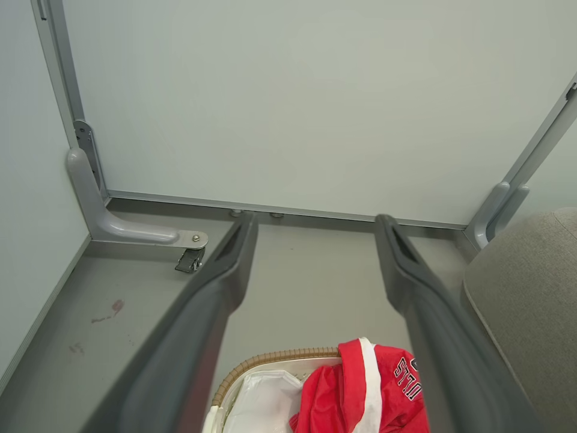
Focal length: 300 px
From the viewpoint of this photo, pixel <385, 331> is 60.3cm away.
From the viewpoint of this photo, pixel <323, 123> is 58.8cm away.
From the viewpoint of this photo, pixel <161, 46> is 48.0cm away.
